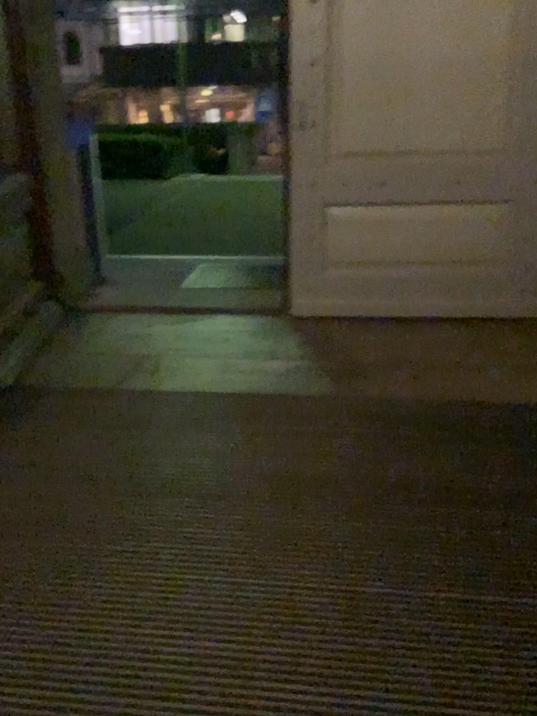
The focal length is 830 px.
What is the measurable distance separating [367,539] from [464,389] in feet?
4.39

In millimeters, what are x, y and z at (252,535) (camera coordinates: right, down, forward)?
(-52, 565, 2616)

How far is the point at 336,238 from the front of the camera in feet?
15.4

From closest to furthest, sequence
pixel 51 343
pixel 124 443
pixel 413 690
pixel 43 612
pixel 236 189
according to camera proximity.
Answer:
pixel 413 690, pixel 43 612, pixel 124 443, pixel 51 343, pixel 236 189

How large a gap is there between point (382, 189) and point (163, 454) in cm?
220

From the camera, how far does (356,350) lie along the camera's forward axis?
167 inches

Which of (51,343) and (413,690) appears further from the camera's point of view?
(51,343)

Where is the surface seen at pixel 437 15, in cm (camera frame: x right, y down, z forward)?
(86, -174, 428)

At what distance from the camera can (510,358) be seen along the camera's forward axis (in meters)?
4.10

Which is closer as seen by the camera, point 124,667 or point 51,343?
point 124,667

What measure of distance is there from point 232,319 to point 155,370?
0.84 m

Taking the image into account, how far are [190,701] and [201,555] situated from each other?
62 centimetres

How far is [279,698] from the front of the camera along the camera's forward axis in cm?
194

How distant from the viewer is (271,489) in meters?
2.89

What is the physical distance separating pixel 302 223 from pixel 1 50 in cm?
186

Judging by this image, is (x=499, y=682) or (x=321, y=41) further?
(x=321, y=41)

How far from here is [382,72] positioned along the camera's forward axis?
14.4 feet

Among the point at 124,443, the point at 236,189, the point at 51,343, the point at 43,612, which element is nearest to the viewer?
the point at 43,612

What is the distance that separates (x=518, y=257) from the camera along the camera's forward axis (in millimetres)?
4589

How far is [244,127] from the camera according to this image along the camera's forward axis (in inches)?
187

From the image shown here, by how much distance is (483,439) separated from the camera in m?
3.25

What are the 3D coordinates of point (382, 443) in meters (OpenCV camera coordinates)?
(0.45, 0.33, 3.23)

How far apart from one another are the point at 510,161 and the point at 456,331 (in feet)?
3.08
